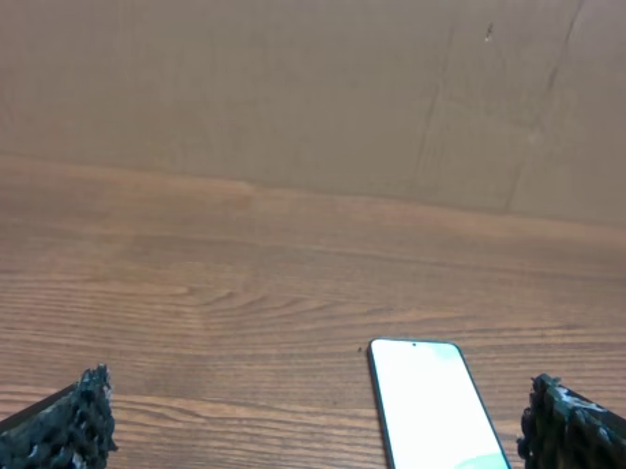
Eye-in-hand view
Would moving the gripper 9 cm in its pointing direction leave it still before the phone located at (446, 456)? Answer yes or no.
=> Yes.
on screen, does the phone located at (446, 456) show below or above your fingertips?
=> Below.
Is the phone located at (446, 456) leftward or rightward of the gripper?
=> Right.
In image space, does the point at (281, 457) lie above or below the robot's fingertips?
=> Below.
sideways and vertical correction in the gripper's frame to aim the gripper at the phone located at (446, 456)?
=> Right 7.7 cm / down 16.6 cm.
